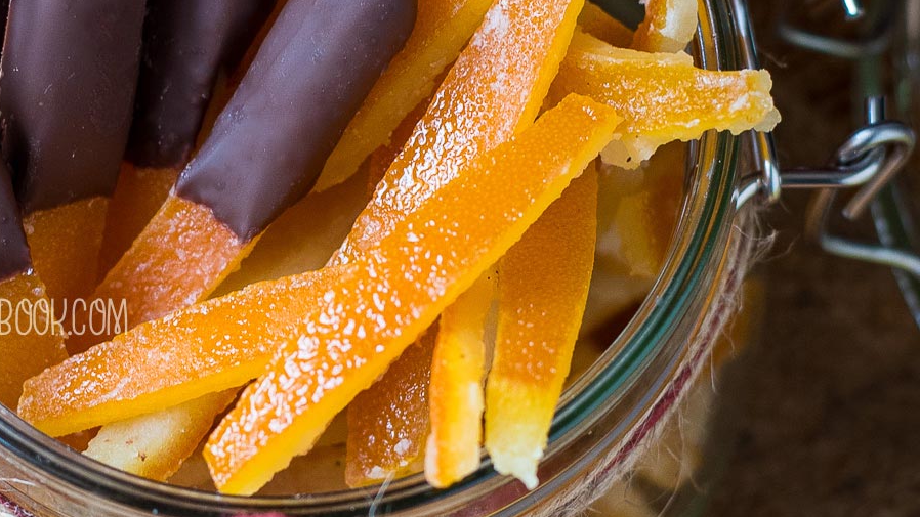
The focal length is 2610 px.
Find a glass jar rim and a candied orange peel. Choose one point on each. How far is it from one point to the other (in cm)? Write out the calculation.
Glass jar rim: pixel (384, 496), depth ≈ 27.0 cm
Candied orange peel: pixel (399, 293), depth ≈ 25.8 cm
Offset in the image plane ≈ 2.1 cm
Depth offset = 27.0 − 25.8 = 1.2 cm
Distance = √(offset in the image plane² + depth offset²) = √(2.1² + 1.2²) = 2.4 cm
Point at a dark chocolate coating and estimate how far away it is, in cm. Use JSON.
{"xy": [73, 44], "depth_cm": 26.6}
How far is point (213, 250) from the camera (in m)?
0.272
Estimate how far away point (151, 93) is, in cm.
28.0
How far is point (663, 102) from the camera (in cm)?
26.6
